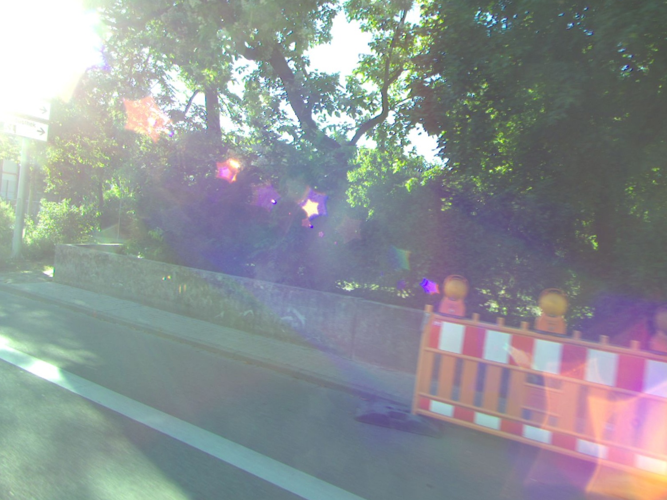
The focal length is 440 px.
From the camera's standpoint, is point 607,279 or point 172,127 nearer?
point 607,279

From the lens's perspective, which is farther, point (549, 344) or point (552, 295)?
point (552, 295)

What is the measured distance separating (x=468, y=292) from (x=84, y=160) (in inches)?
565

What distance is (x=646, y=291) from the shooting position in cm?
547

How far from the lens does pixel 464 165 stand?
25.0 ft

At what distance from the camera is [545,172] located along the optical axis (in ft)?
22.2

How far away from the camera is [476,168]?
23.2ft

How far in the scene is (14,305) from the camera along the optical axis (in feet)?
24.4

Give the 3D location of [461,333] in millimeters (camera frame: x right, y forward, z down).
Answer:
(1150, 3892, 729)

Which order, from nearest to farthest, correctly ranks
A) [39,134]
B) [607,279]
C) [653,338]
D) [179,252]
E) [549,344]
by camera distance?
[549,344], [653,338], [607,279], [179,252], [39,134]

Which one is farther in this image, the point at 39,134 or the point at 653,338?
the point at 39,134

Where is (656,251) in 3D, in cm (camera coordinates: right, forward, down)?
(422, 557, 1)

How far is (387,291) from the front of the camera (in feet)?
23.8

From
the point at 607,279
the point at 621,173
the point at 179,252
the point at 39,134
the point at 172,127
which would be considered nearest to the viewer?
the point at 607,279

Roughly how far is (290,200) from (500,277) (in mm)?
4035

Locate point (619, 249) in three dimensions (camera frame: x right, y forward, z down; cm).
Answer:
(460, 687, -1)

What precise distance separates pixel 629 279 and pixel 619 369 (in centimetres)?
309

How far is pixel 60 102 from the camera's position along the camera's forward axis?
16.2 metres

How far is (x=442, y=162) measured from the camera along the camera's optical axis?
7.66m

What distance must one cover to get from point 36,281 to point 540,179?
32.9 ft

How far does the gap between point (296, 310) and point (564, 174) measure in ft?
15.1

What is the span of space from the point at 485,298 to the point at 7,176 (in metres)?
80.5

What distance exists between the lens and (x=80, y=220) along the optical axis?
1423 centimetres
